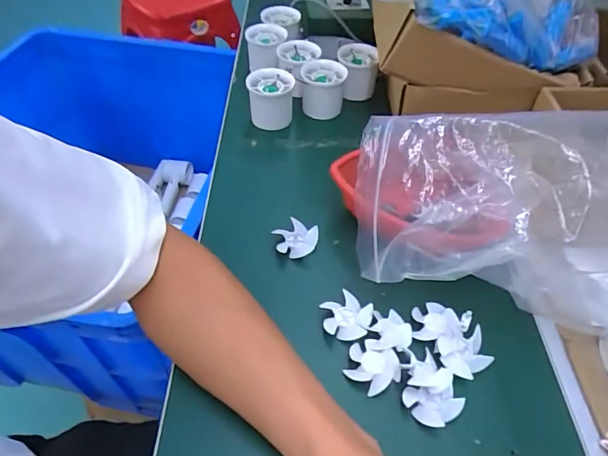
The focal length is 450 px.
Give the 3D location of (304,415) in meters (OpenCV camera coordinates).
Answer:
(0.001, 0.118, 0.280)

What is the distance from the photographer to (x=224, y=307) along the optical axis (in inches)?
12.34

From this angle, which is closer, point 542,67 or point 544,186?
point 544,186

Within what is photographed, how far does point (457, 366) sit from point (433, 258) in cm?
8.4

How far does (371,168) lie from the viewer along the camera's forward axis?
0.312m

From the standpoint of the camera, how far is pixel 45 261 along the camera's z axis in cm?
24.7

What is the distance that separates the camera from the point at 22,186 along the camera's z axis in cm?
23.4

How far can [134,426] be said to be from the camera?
52.3 centimetres

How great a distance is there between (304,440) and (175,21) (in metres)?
1.233

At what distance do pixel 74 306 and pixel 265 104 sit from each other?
32.3 centimetres

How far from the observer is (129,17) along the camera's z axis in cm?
125.1

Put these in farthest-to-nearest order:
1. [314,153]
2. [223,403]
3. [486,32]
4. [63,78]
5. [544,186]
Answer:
1. [63,78]
2. [314,153]
3. [486,32]
4. [223,403]
5. [544,186]

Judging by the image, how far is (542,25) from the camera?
0.479m

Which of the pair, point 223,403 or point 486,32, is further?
point 486,32

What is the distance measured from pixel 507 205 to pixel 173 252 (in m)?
0.238

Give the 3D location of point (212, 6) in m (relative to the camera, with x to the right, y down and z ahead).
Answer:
(-0.265, -0.640, 1.288)

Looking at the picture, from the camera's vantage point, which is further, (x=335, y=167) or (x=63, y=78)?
(x=63, y=78)

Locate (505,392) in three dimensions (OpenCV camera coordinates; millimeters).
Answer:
(172, 141, 380)

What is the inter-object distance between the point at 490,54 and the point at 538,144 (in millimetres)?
213

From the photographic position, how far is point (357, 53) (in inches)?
22.78

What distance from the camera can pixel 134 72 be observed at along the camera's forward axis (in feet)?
2.939

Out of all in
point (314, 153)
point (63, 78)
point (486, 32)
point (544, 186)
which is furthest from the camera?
point (63, 78)

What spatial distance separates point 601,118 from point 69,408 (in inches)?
32.89
